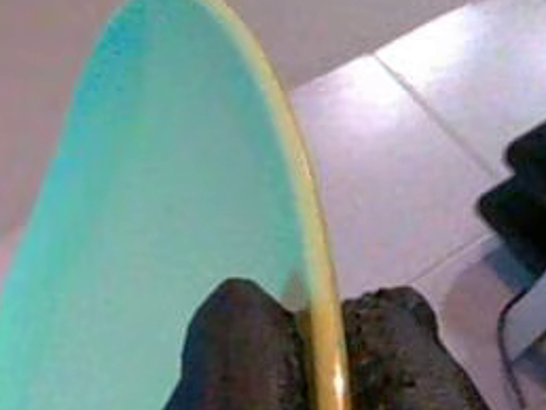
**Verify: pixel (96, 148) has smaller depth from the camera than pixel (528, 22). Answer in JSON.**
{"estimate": true}

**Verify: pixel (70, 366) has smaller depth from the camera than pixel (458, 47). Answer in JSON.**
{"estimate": true}

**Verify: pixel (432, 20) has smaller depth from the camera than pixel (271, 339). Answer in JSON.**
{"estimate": false}

